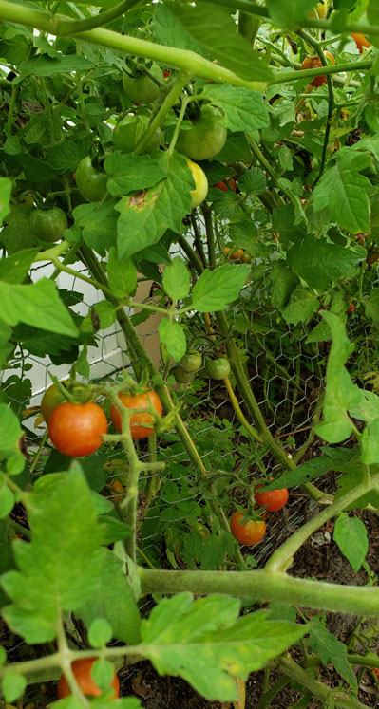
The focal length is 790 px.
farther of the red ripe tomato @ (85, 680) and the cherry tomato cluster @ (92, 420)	the cherry tomato cluster
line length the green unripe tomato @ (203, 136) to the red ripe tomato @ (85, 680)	13 inches
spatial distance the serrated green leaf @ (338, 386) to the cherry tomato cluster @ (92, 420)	6 inches
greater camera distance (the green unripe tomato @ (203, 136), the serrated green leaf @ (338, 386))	the green unripe tomato
